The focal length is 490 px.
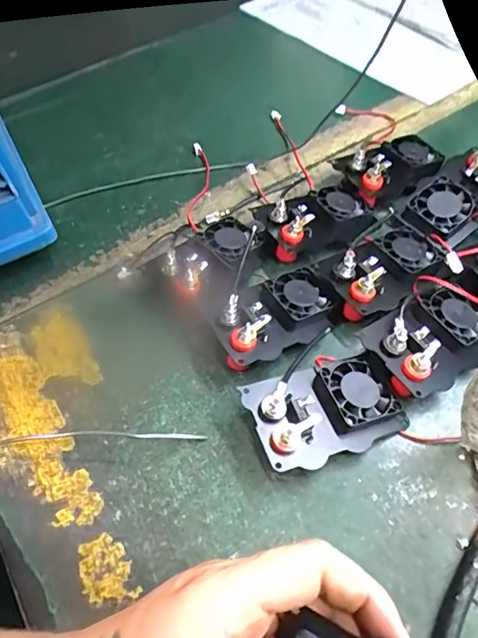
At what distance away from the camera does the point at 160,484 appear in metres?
0.286

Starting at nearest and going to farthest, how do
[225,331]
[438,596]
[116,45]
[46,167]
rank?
1. [438,596]
2. [225,331]
3. [46,167]
4. [116,45]

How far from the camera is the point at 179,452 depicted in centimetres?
29.5

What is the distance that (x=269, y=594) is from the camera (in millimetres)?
184

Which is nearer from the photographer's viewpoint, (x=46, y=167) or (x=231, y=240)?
(x=231, y=240)

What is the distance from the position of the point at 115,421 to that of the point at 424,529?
189 millimetres

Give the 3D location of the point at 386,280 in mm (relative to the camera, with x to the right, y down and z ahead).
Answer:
(99, -26, 331)

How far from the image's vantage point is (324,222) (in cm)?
36.2

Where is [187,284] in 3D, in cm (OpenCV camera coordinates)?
(-3.5, -2.3, 33.3)

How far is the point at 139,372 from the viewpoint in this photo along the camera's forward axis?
1.064 feet

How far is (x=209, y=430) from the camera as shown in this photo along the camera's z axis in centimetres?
30.3

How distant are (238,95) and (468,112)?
0.230 m

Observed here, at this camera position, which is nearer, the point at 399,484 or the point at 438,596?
the point at 438,596

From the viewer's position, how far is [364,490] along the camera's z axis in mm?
278

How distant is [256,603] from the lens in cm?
18.2

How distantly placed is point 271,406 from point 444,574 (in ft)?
0.402

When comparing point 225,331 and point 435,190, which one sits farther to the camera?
point 435,190

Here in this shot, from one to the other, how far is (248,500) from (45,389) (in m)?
0.152

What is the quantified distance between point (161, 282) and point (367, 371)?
0.494 feet

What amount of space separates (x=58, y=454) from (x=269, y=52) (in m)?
0.465

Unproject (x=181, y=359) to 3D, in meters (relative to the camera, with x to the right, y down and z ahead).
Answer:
(-0.038, 0.027, 0.327)

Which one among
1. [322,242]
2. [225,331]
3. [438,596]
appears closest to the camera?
[438,596]

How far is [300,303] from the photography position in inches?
12.84
